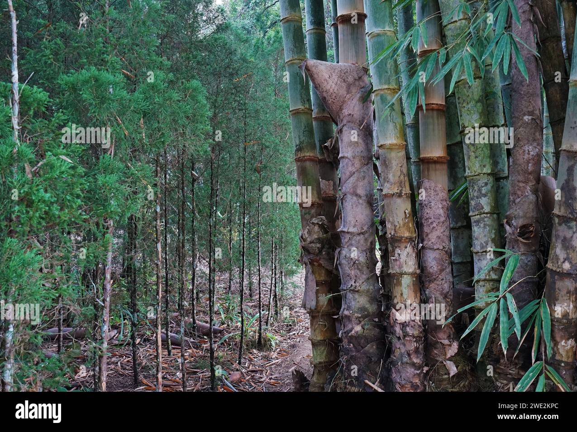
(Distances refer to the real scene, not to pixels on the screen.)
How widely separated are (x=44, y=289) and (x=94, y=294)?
2.95 ft

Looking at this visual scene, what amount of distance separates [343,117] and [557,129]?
1.04m

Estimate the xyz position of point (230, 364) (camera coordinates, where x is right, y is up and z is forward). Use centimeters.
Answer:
(-60, -152, 414)

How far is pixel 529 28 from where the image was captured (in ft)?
6.18

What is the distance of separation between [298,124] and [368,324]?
1178 mm

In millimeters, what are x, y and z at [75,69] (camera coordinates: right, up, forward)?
(-1257, 863, 2380)

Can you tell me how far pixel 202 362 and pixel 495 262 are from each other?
3.04m

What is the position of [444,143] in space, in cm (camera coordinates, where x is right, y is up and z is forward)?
(78, 36, 202)

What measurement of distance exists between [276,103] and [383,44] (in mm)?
2999

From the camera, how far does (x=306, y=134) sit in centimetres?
234

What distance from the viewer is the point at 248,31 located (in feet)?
18.4

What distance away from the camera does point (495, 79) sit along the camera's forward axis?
2.18 meters

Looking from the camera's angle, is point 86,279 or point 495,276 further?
point 86,279

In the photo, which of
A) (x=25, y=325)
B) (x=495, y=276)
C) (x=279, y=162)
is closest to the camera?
(x=25, y=325)

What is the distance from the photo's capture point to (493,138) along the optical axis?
6.69ft

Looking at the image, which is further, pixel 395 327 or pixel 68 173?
pixel 395 327

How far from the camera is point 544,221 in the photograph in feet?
6.25

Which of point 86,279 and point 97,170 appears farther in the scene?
point 86,279

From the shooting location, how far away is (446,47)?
76.0 inches

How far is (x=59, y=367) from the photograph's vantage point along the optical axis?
2.08 metres

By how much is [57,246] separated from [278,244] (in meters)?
4.11

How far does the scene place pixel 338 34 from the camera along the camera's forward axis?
7.62 feet

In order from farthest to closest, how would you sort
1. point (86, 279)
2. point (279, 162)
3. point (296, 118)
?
point (279, 162) > point (86, 279) > point (296, 118)
